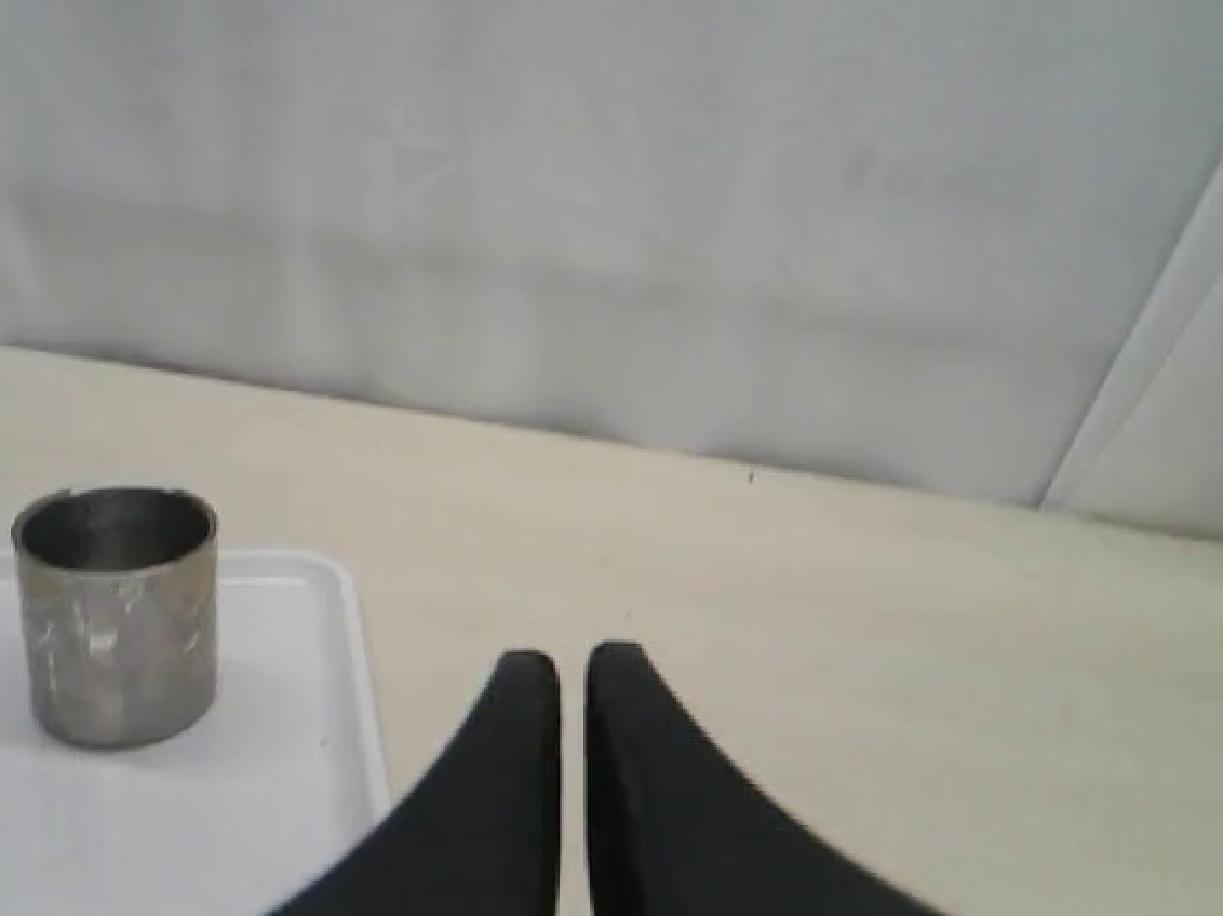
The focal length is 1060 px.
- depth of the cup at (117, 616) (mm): 387
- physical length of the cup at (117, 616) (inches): 4.1
